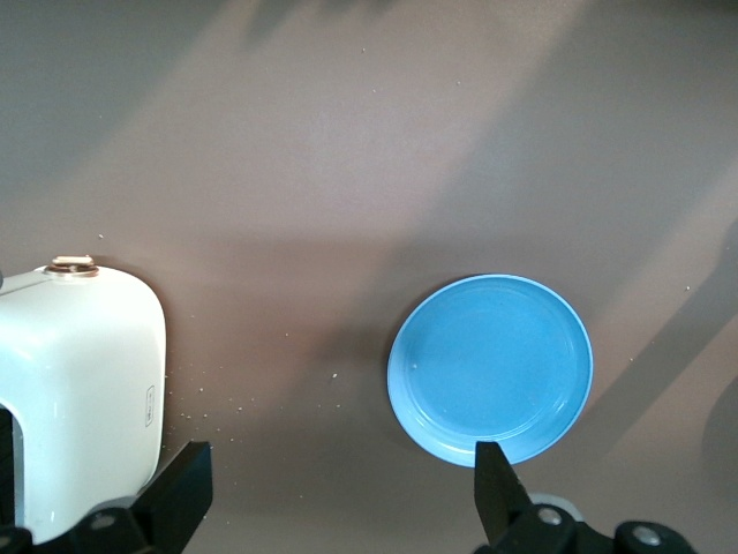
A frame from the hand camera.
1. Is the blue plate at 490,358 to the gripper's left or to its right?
right
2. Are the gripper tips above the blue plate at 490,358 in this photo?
no
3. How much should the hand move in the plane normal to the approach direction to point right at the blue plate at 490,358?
right by 0.128 m; down by 0.039 m
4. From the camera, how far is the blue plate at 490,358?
0.449 m
